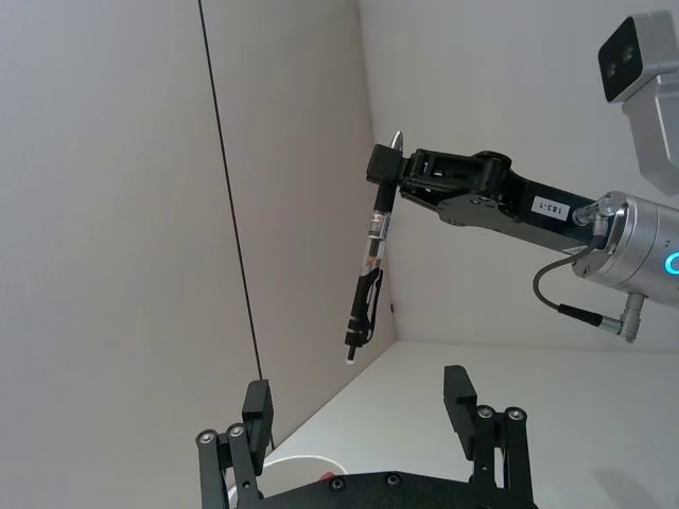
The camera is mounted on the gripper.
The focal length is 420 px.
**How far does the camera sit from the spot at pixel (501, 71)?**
67.3 cm.

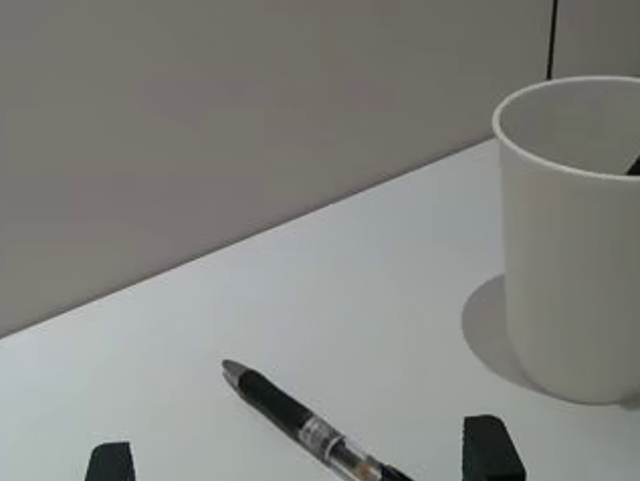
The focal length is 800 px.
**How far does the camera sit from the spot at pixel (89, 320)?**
38.0 cm.

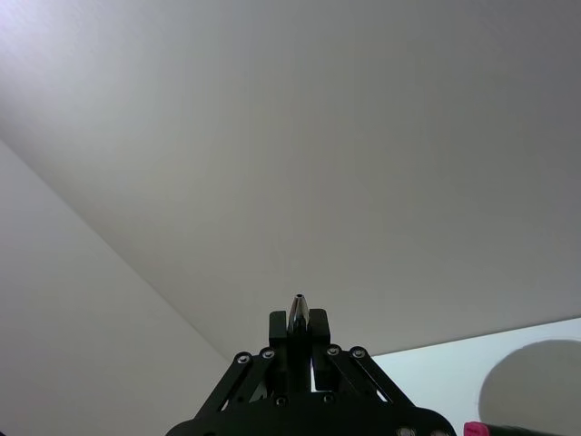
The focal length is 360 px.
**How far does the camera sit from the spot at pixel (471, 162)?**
32.0 cm.

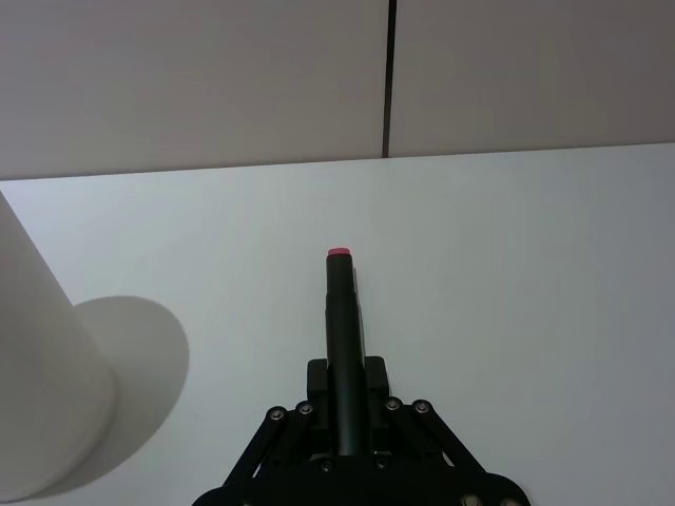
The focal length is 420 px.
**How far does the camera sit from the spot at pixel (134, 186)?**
27.6 cm.

